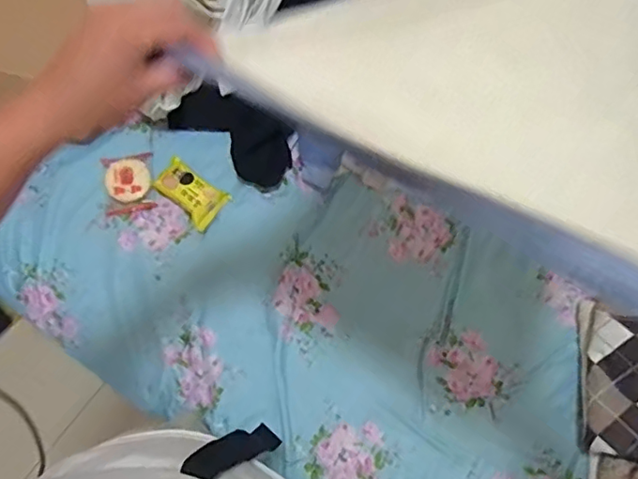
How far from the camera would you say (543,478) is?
2.665 feet

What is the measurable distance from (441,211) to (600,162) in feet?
1.806

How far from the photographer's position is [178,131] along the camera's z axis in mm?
962

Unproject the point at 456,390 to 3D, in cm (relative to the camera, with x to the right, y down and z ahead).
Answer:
(20.6, 22.6, 85.2)

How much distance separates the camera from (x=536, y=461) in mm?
818

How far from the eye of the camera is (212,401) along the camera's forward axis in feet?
2.696

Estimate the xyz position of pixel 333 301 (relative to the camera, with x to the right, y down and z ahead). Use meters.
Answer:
(0.023, 0.097, 0.895)

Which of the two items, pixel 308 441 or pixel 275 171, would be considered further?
pixel 275 171

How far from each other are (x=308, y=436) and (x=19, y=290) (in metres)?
0.499

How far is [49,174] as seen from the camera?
0.924 m

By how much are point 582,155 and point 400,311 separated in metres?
0.542

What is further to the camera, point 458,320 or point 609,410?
point 458,320

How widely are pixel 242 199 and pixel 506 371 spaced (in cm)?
48.9

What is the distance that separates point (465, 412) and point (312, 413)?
0.227 meters

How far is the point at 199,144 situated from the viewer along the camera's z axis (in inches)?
38.26

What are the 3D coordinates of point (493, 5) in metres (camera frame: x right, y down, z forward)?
(0.137, -0.185, 0.449)

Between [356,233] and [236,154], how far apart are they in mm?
230

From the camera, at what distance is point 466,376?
2.812 feet

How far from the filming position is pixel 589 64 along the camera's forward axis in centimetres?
41.1

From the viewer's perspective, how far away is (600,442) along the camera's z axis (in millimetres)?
773
